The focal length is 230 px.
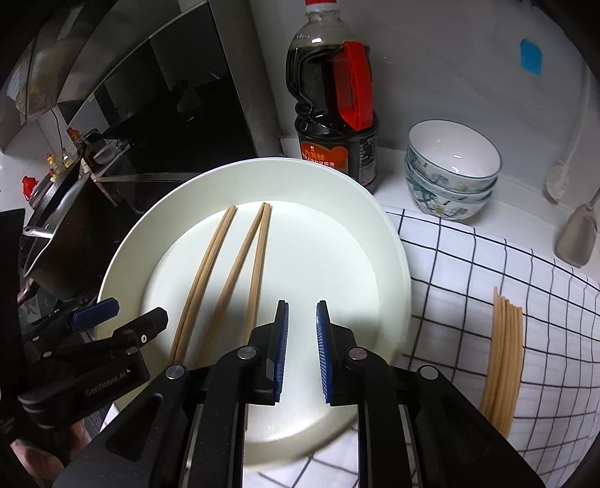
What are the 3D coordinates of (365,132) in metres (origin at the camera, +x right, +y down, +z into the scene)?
(0.068, -0.131, 0.214)

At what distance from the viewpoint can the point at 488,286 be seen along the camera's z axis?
0.624 feet

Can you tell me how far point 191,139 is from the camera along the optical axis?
1.053 ft

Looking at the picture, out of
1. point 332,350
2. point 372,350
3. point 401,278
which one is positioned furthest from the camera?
point 372,350

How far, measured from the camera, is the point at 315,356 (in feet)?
0.566

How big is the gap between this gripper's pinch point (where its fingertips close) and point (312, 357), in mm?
62

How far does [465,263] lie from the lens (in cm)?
20.6

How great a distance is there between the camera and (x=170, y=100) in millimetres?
258

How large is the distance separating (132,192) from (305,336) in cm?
56.3

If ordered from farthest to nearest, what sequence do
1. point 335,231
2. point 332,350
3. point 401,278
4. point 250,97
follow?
1. point 250,97
2. point 335,231
3. point 401,278
4. point 332,350

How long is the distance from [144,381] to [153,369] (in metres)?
0.118

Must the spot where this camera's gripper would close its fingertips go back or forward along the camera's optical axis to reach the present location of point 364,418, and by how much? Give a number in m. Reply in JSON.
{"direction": "back", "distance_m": 0.079}

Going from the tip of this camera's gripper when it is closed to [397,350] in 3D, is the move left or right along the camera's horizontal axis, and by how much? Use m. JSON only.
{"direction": "right", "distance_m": 0.052}

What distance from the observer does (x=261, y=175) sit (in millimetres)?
251

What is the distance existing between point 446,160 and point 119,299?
40.2cm

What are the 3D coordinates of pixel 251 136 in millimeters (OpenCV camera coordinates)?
(-71, -167, 288)

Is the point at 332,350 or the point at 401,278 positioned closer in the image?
the point at 332,350

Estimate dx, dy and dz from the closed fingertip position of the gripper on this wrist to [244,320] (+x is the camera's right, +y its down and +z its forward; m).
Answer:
(-0.052, 0.021, 0.069)

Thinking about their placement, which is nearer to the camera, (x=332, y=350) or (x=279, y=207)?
(x=332, y=350)

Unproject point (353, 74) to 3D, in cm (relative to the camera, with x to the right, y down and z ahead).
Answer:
(4.7, -16.4, 15.7)

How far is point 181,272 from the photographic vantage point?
0.240 metres

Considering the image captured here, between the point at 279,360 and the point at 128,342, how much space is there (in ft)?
0.321

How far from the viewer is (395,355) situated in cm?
11.2

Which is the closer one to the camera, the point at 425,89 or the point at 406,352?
the point at 406,352

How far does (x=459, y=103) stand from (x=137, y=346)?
15.84 inches

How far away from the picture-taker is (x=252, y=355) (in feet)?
0.245

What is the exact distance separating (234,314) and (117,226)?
23.4 cm
